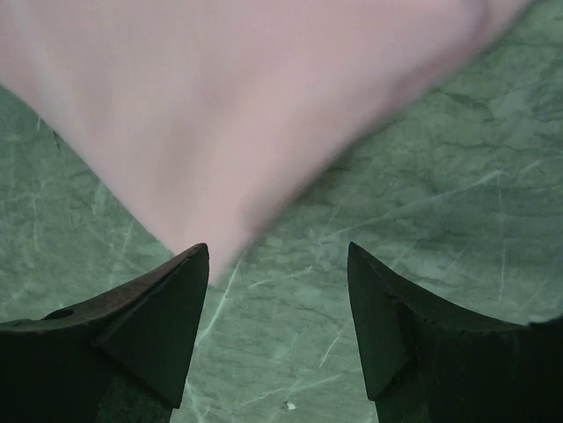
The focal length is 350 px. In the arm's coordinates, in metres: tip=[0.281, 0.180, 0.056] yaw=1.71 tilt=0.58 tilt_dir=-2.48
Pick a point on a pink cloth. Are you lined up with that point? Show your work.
Pink cloth: at (206, 109)
Where the gripper would land: (305, 214)
Gap right in the image ≈ -0.054 m
Gap up in the image ≈ 0.054 m
Image right, in the arm's axes = (cos(yaw), sin(yaw)) = (cos(1.71), sin(1.71)) = (-0.139, 0.990)
Image up, in the arm's axes = (-sin(yaw), cos(yaw)) = (-0.990, -0.139)
Move = gap right × image right + gap up × image up = -0.054 × (-0.139, 0.990) + 0.054 × (-0.990, -0.139) = (-0.046, -0.061) m
Goal = tip + move = (0.281, 0.180) + (-0.046, -0.061) = (0.235, 0.119) m
Length of the move = √((-0.046)² + (-0.061)²) = 0.076 m
Lined up (within 0.02 m)? 0.076 ≥ 0.02, so no
